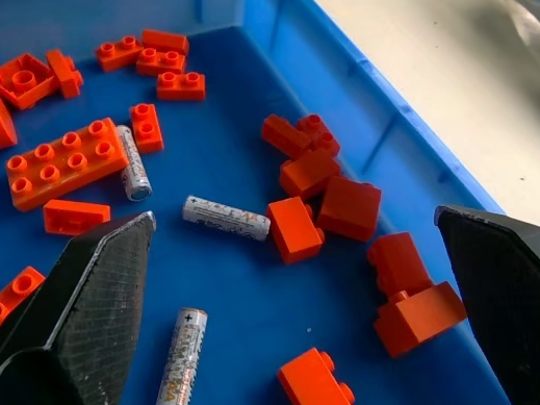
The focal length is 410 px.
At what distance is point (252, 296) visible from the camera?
19.6 cm

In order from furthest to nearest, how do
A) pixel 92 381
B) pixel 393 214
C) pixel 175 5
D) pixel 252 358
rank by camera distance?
pixel 175 5 > pixel 393 214 > pixel 252 358 > pixel 92 381

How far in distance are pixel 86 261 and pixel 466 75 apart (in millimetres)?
318

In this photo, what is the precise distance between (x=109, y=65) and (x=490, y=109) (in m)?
0.27

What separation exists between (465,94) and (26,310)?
31.1 centimetres

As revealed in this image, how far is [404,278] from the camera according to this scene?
0.625 ft

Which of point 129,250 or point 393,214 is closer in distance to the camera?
point 129,250

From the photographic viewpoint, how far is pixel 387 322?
0.604ft

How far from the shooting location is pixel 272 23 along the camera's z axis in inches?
10.52

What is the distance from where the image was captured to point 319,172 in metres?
0.22

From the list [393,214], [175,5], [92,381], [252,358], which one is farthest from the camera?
[175,5]

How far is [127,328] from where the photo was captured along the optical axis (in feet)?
0.26

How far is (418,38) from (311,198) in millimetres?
188

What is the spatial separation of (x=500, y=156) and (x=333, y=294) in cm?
15.5

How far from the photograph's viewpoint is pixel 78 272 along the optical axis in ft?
0.21

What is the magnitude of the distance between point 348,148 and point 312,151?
21mm

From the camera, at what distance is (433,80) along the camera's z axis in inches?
11.80

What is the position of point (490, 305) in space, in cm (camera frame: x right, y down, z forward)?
(4.2, 2.0, 7.9)

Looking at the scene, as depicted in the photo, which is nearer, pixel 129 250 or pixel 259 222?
pixel 129 250

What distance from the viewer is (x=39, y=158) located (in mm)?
210

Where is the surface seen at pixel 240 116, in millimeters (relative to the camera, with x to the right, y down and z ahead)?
(-18, -55, 261)

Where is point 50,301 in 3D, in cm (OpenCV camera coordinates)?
(-3.3, 1.5, 6.0)

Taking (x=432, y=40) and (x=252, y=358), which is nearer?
(x=252, y=358)
